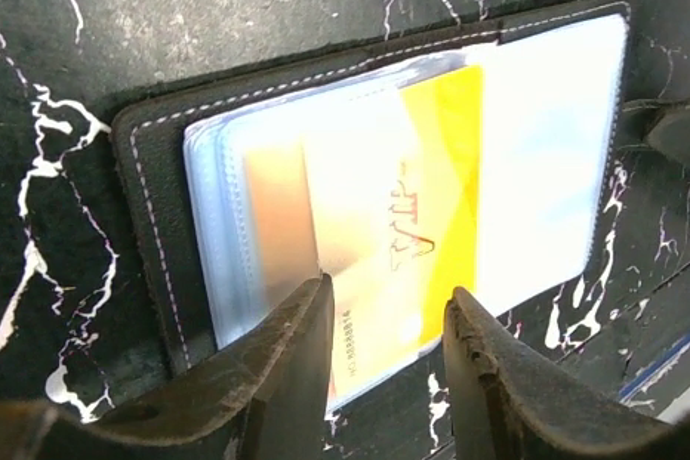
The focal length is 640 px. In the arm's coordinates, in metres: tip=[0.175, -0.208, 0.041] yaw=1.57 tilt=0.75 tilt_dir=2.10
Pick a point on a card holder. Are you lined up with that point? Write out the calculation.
Card holder: at (150, 124)
Spot straight below the gripper: (340, 258)
Error right in the image ≈ -0.038 m
Error up in the image ≈ 0.044 m
Image right, in the arm's axes = (cos(yaw), sin(yaw)) = (cos(1.57), sin(1.57)) = (0.001, 1.000)
Image up, in the arm's axes = (-sin(yaw), cos(yaw)) = (-1.000, 0.001)
Move = error right × image right + error up × image up = -0.038 × (0.001, 1.000) + 0.044 × (-1.000, 0.001) = (-0.044, -0.038) m
Goal = tip + move = (0.175, -0.208) + (-0.044, -0.038) = (0.131, -0.246) m
Distance to move = √((-0.044)² + (-0.038)²) = 0.058 m
Lined up (within 0.02 m)? 0.058 ≥ 0.02, so no
